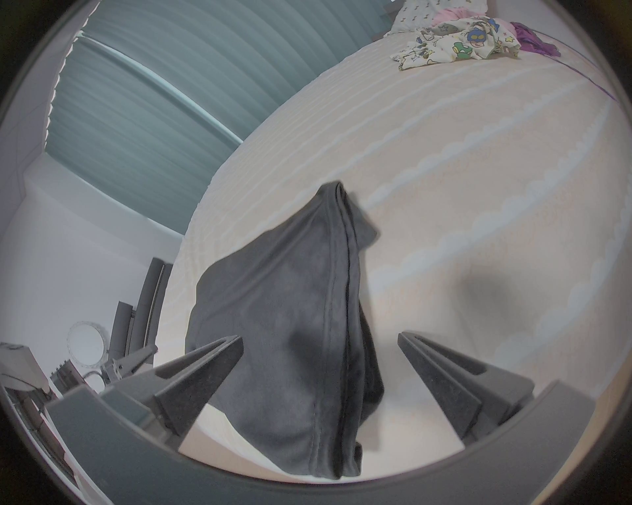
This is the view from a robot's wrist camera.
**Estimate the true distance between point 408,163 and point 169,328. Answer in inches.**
Estimated: 27.4 in.

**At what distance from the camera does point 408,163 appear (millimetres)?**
It's about 141 mm away.

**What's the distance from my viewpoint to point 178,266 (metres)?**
The camera is 0.613 m from point 178,266.

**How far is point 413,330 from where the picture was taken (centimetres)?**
9.0 cm.

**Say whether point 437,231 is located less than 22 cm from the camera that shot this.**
Yes.

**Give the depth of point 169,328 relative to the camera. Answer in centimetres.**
Point 169,328 sits about 41.0 cm away.

